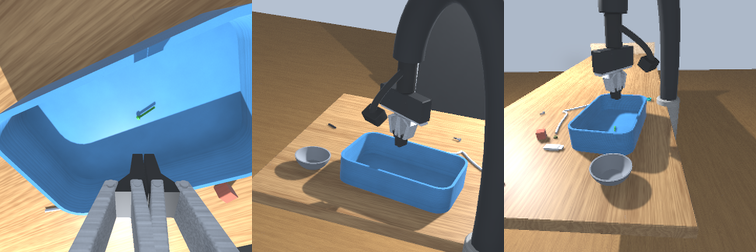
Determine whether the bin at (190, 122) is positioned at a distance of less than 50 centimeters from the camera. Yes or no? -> Yes.
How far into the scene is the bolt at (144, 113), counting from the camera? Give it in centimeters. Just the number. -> 20.2
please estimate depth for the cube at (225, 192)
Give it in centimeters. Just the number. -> 26.3
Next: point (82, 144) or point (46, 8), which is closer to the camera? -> point (46, 8)
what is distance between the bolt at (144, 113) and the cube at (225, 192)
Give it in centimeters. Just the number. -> 19.8
